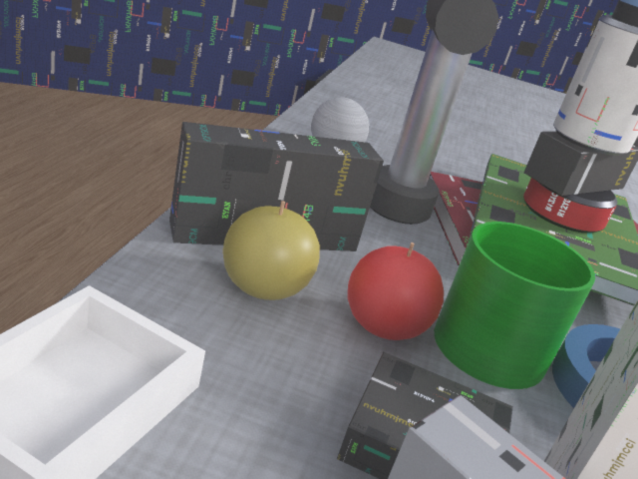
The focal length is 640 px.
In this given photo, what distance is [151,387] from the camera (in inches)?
13.21

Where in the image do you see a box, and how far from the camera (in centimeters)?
[269,177], 50.2 centimeters

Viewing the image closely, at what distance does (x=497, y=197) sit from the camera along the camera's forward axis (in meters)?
0.66

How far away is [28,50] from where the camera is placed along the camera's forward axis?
2.54m

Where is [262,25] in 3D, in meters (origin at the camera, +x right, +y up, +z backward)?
(-0.240, 0.913, -2.744)

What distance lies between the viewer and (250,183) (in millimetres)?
500

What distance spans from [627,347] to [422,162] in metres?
0.35

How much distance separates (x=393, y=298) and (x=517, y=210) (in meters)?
0.27

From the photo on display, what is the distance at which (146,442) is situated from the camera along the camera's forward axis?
1.113 feet

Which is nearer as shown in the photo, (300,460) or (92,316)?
(300,460)

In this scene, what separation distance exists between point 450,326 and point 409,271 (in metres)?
0.06

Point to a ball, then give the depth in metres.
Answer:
[340,120], 0.705 metres

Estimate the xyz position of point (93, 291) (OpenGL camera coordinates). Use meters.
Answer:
(-0.138, -0.032, -0.392)

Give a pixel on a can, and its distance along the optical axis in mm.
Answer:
[604, 92], 567 mm

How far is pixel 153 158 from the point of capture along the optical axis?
7.552 ft

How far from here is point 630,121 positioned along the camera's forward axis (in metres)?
0.57

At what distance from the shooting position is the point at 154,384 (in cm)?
33.8

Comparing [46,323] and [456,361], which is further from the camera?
[456,361]

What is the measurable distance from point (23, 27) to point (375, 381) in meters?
2.58

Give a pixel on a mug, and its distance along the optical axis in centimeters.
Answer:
(509, 308), 42.0 centimeters

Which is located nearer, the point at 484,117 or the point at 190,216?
the point at 190,216
